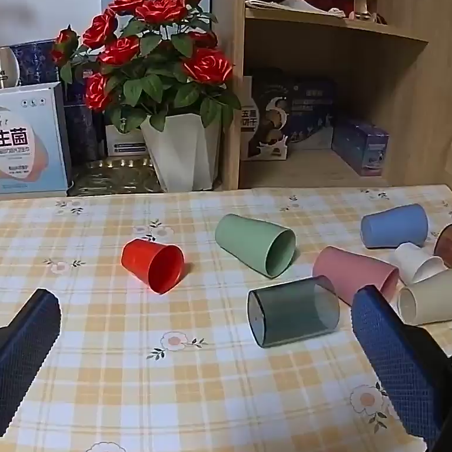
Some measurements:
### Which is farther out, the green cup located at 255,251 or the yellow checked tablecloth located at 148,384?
the green cup

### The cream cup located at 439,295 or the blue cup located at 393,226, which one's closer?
the cream cup

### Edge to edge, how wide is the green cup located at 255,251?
6.8 cm

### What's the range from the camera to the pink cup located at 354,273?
41.8 cm

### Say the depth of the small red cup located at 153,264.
47.8 cm

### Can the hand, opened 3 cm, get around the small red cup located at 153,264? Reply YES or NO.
NO

